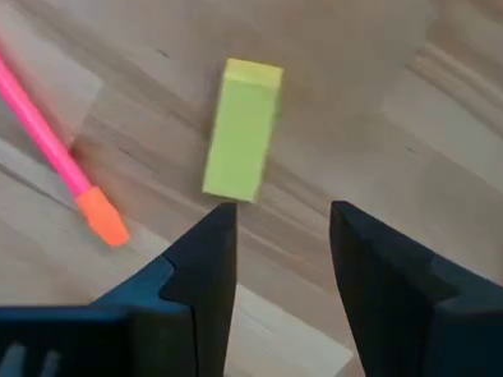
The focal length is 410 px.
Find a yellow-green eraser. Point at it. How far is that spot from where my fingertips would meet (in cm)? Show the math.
Where the fingertips would meet: at (289, 218), depth: about 10.9 cm
Yellow-green eraser: at (250, 84), depth: about 14.7 cm
Ahead = object depth - fingertip depth = 14.7 - 10.9 = 3.8 cm
Right of the fingertips: about -1.0 cm
Down from the fingertips: about -4.1 cm
Straight-line distance = sqrt(ahead^2 + right^2 + down^2) = sqrt(3.8^2 + (-1.0)^2 + (-4.1)^2) = 5.7 cm
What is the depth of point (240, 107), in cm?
14.8
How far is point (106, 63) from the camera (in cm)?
15.0
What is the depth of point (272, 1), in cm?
14.0
